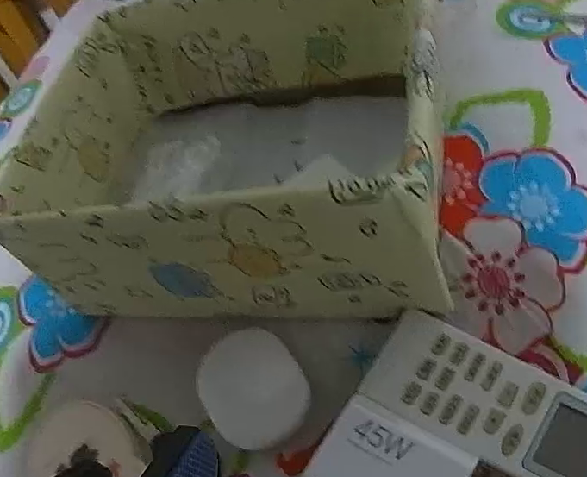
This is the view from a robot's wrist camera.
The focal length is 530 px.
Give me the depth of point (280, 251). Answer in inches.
7.6 in.
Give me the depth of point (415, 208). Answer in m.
0.165 m.
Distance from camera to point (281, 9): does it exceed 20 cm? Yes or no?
Yes.
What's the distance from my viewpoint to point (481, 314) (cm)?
23.2 cm.
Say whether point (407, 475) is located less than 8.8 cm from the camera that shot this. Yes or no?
No.
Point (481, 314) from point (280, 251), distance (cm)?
10.4 cm.
